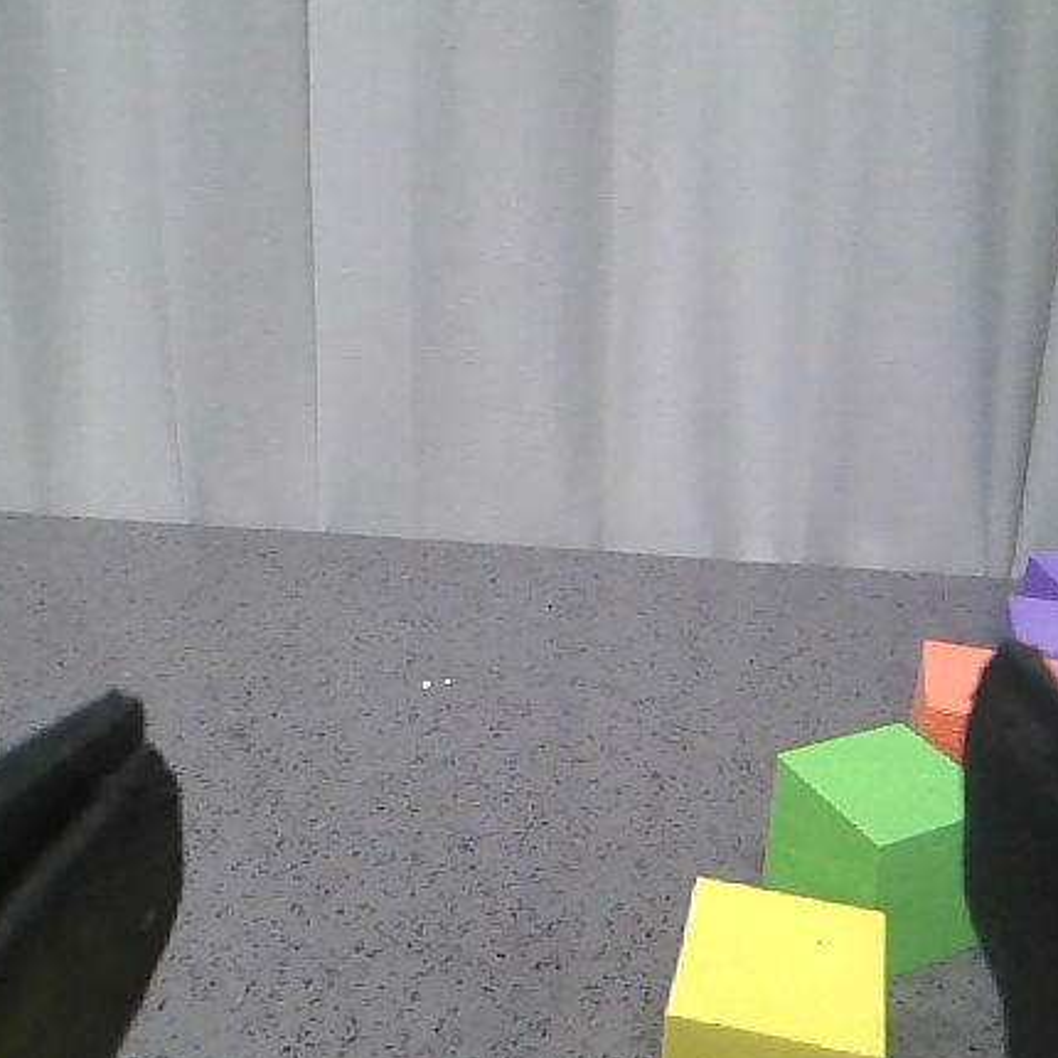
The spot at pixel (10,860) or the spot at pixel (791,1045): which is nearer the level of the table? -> The spot at pixel (791,1045) is lower.
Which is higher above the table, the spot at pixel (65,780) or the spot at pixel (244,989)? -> The spot at pixel (65,780) is higher.
